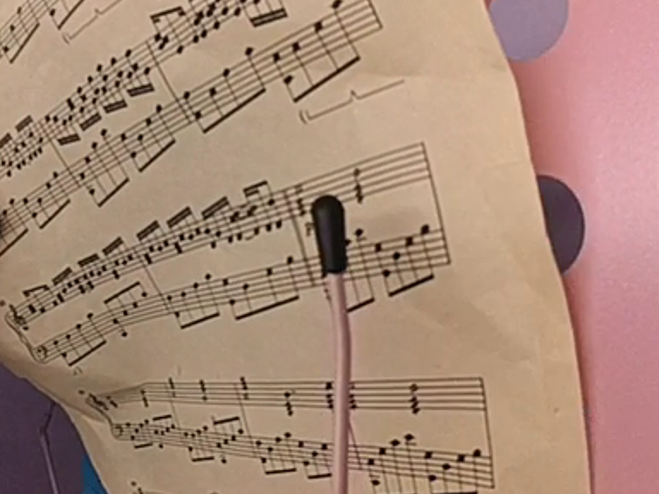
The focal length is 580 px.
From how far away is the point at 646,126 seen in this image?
95mm

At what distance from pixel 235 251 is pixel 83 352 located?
0.268ft

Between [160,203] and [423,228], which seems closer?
[423,228]

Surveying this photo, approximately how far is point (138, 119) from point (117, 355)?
85 mm

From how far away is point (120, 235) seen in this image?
16.2 centimetres

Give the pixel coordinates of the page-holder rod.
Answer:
[342,379]

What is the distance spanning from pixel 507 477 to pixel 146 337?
0.384 feet

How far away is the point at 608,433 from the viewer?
10.1cm

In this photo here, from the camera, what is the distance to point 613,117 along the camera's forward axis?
3.96 inches

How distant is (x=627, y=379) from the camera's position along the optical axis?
0.323 ft

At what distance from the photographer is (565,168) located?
110 mm

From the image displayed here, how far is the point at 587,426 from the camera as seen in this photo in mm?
105

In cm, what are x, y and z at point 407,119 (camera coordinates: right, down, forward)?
(1.6, -2.6, 11.8)

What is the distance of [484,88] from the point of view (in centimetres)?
10.9

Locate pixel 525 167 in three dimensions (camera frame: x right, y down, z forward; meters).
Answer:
(0.038, -0.016, 0.109)

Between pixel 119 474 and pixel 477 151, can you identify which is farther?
pixel 119 474

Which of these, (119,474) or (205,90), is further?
(119,474)

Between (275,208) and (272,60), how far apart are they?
0.035 m
